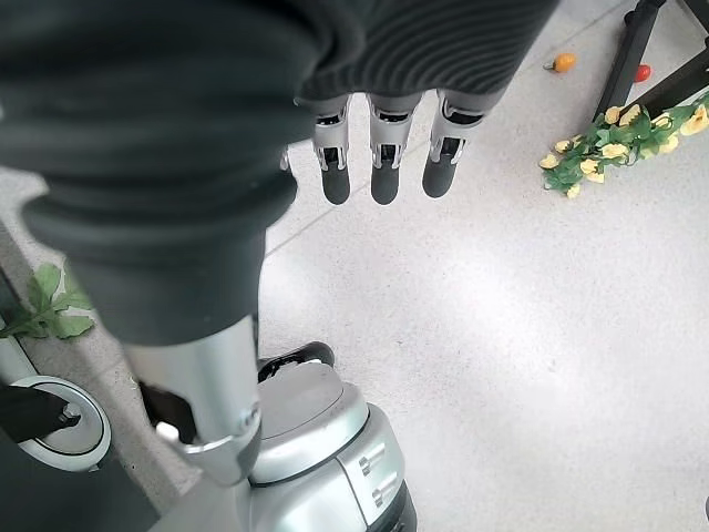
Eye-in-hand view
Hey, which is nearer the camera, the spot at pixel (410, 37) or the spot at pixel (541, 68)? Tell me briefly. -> Should be the spot at pixel (410, 37).
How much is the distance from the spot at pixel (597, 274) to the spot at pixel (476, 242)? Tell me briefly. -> Approximately 19.1 cm.
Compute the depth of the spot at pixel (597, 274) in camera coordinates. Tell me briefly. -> The spot at pixel (597, 274) sits about 53.8 cm away.
